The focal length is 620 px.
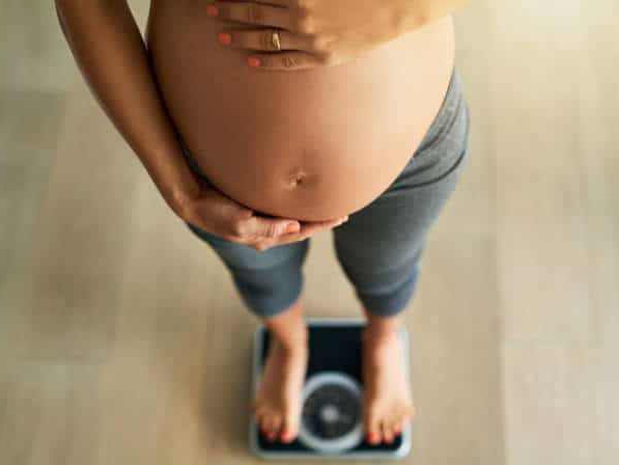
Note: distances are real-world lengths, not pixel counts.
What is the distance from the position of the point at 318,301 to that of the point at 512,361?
38cm

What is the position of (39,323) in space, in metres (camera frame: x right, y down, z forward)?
(-0.53, 0.18, 1.23)

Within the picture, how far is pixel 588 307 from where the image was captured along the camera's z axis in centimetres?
120

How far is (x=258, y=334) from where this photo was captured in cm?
117

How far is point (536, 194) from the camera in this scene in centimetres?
130

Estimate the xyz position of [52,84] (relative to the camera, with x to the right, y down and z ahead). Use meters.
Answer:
(-0.61, -0.35, 1.48)

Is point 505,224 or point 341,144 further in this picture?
point 505,224

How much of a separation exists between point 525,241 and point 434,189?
67 cm

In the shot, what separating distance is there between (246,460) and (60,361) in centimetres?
41

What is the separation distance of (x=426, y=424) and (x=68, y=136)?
0.99 metres

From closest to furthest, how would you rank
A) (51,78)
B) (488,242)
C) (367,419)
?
(367,419), (488,242), (51,78)

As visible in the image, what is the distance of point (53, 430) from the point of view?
113 cm

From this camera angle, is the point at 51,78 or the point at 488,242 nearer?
the point at 488,242

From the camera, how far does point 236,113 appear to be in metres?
0.52

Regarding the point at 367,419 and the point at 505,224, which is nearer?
the point at 367,419

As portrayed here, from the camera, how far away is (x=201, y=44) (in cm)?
51

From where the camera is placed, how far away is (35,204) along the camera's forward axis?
4.42 feet

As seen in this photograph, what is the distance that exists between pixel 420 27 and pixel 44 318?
1022mm

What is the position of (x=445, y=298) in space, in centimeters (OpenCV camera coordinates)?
(26, 13, 121)

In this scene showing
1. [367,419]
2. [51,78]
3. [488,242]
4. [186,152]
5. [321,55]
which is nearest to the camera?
[321,55]

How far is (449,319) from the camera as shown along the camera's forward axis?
1.19m

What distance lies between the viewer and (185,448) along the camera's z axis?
1107mm

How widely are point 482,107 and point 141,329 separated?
0.87m
